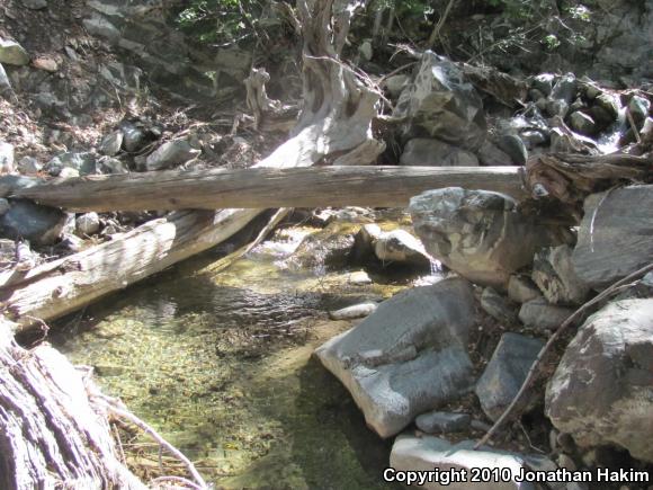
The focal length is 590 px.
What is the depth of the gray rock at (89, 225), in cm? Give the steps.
Endpoints: (75, 224), (100, 224)
Physical span ≈ 22.5 cm
Span in the image = 100 − 75 = 25 px
Depth = focal length × physical span / span in the image = 590 × 22.5 / 25 = 531.0 cm
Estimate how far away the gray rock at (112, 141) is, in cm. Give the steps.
Endpoints: (112, 131), (112, 156)
Physical span ≈ 27.9 cm
Span in the image = 156 − 131 = 25 px
Depth = focal length × physical span / span in the image = 590 × 27.9 / 25 = 658.4 cm
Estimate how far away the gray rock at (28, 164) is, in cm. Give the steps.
Endpoints: (17, 165), (42, 165)
Physical span ≈ 24.7 cm
Span in the image = 42 − 17 = 25 px
Depth = focal length × physical span / span in the image = 590 × 24.7 / 25 = 582.9 cm
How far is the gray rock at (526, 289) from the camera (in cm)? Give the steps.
Endpoints: (507, 292), (540, 292)
Physical span ≈ 18.0 cm
Span in the image = 540 − 507 = 33 px
Depth = focal length × physical span / span in the image = 590 × 18.0 / 33 = 321.8 cm
